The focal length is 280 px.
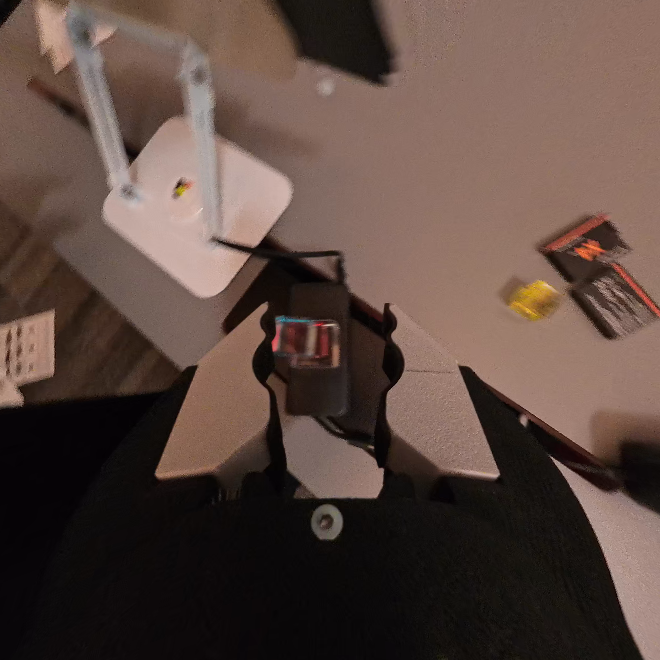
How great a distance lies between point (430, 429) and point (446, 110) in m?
0.361

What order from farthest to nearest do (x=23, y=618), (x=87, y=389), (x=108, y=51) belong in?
(x=87, y=389)
(x=108, y=51)
(x=23, y=618)

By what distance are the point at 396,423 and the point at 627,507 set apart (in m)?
0.284

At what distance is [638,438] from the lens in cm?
22.3

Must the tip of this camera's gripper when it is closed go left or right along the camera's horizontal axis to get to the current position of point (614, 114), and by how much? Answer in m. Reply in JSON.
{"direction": "right", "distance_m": 0.274}

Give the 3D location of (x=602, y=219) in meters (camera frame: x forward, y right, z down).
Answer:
(0.242, 0.238, -0.096)

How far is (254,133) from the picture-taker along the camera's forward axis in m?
0.342

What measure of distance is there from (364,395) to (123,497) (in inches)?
8.89

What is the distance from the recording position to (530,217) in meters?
0.266

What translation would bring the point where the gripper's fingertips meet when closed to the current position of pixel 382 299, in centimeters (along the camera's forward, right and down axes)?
(12.8, 5.4, -1.8)

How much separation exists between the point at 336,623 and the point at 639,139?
423mm

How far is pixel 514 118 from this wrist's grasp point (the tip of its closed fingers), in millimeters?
307

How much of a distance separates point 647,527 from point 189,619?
1.097 ft

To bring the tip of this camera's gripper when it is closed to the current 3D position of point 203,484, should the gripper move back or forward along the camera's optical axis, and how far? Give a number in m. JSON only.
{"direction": "back", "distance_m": 0.093}

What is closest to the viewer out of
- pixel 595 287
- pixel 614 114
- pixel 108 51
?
pixel 595 287

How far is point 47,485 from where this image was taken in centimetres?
25.0

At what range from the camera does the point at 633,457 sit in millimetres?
212

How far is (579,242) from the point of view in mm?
243

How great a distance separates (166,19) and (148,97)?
275 millimetres

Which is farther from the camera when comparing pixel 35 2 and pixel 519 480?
pixel 35 2

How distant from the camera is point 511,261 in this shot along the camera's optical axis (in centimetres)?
26.3

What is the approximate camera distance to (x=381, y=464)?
213 mm

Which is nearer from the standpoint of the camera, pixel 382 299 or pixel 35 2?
pixel 382 299

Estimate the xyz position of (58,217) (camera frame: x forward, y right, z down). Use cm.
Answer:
(38.2, -37.5, -15.5)

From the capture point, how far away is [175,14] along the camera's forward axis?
17.7 centimetres

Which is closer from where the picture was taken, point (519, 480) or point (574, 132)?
point (519, 480)

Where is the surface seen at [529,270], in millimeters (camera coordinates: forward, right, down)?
(259, 186, -56)
